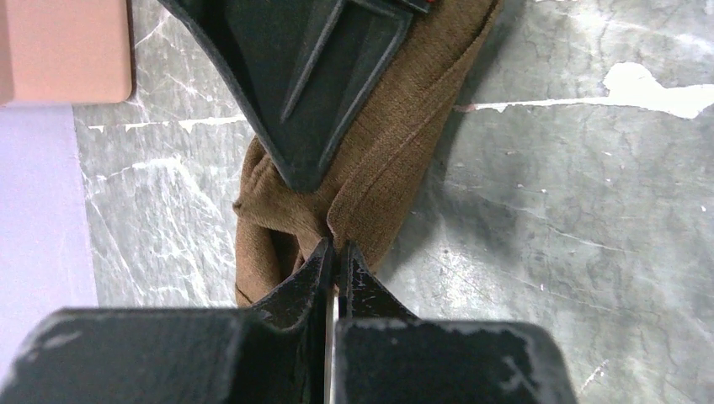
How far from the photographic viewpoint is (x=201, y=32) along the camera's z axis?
3.89 inches

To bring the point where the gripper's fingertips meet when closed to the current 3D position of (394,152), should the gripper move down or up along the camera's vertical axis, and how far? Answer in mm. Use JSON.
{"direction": "up", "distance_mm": 39}

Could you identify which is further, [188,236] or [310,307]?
[188,236]

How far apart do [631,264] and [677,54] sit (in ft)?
0.23

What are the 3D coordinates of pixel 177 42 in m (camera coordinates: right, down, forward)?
(-0.143, -0.129, 0.288)

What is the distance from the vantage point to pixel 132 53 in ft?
1.11

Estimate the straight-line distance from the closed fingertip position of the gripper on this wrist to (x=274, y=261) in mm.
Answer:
53

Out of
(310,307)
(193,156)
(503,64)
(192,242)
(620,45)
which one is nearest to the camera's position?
(310,307)

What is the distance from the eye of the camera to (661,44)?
0.11 metres

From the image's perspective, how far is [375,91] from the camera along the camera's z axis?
14.6 centimetres

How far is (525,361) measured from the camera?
31 millimetres

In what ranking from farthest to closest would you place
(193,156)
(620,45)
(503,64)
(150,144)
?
(150,144), (193,156), (503,64), (620,45)

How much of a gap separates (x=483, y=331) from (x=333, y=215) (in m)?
0.12

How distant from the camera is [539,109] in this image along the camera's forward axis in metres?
0.14

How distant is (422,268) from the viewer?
0.584 ft

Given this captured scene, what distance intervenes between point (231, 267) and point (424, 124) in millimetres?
201

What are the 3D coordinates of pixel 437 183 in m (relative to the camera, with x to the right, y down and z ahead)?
(0.037, -0.009, 0.167)

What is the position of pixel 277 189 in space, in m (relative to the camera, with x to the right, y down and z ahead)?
(-0.034, -0.006, 0.157)

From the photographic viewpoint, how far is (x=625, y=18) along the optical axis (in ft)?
0.39

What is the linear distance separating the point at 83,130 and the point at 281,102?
45.7cm

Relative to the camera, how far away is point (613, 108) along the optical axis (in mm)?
123

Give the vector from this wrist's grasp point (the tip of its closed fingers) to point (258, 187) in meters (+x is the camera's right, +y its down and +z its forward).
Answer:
(-0.036, -0.025, 0.008)

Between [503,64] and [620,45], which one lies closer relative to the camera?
[620,45]

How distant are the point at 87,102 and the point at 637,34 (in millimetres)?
394

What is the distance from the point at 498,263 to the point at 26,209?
540mm

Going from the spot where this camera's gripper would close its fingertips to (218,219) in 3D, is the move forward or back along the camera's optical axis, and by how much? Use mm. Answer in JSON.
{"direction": "forward", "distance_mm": 136}

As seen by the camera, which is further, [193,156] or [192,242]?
[192,242]
